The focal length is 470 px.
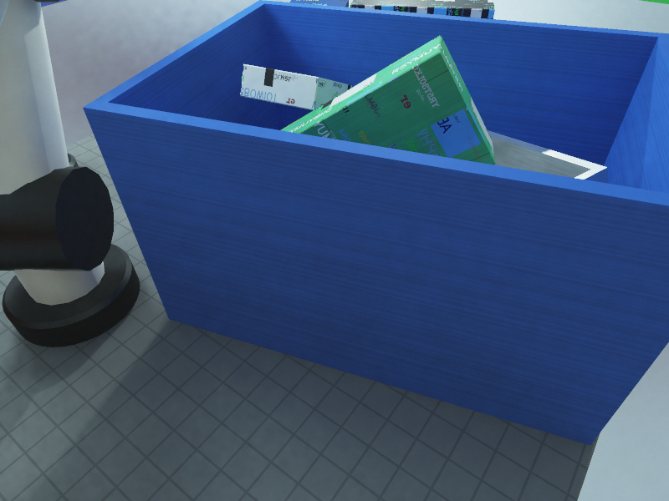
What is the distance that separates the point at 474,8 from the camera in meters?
0.49

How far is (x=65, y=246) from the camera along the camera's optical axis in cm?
37.5

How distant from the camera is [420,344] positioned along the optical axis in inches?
13.80

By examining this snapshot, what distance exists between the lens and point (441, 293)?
30.9 cm

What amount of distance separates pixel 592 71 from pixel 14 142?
0.48m

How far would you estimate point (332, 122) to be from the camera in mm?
344

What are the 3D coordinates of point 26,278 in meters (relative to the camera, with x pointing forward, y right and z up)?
(0.411, -0.269, -0.024)

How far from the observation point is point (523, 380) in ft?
1.10

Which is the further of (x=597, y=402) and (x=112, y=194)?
(x=112, y=194)

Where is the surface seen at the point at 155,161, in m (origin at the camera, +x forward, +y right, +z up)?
(0.321, -0.122, 0.061)

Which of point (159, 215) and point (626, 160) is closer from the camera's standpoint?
point (159, 215)

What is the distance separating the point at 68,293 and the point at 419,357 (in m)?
0.32

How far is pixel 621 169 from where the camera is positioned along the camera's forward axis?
402 millimetres

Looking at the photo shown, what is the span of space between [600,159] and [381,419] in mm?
330

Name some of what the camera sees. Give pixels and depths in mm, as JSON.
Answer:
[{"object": "box", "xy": [288, 88], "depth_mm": 385}]

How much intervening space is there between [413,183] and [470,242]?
5.0 centimetres

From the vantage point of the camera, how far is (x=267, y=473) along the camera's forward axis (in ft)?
1.15

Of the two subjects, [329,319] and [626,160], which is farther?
[626,160]
